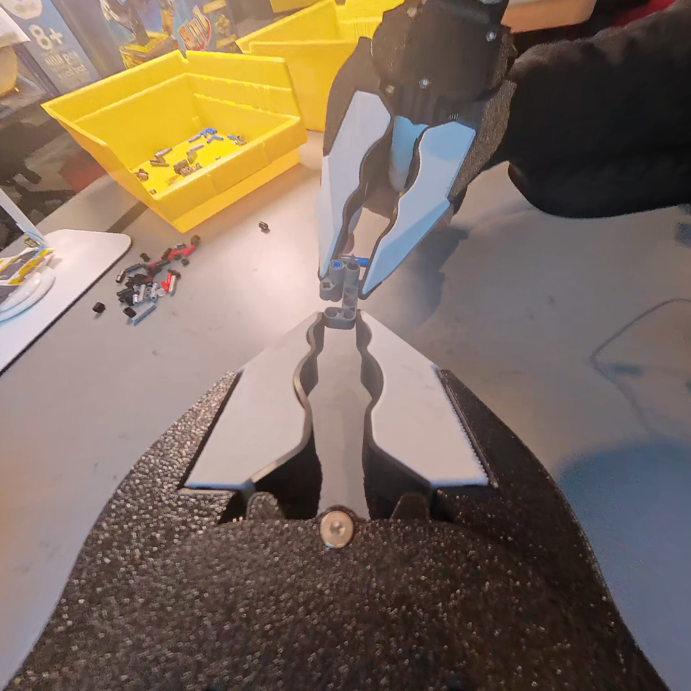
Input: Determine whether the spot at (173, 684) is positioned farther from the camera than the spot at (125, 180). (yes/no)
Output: No.
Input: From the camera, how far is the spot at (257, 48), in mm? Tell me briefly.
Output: It's roughly 395 mm from the lens.
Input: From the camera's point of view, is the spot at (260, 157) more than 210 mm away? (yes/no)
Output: Yes.
